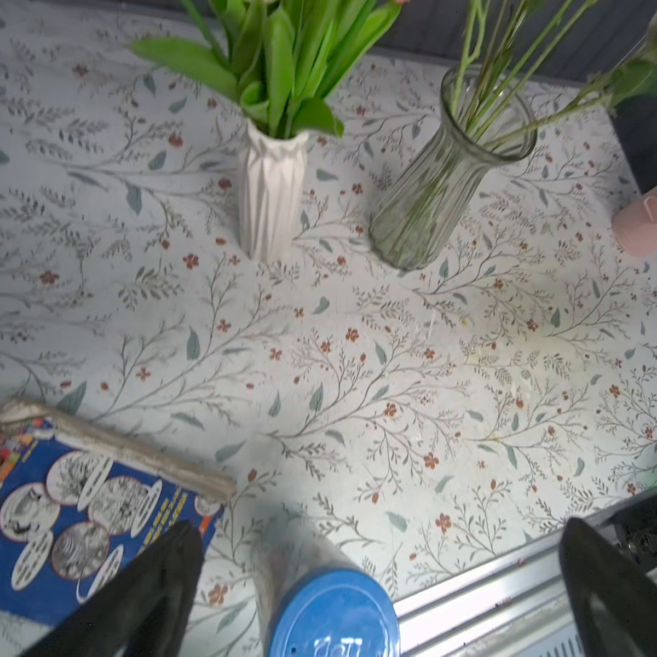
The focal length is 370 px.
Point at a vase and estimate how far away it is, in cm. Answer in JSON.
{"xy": [273, 160], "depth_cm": 29.6}
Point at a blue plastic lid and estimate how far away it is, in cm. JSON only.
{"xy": [339, 619], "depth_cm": 17.7}
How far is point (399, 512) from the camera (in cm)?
40.6
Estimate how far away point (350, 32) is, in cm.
22.6
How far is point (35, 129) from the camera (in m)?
0.396
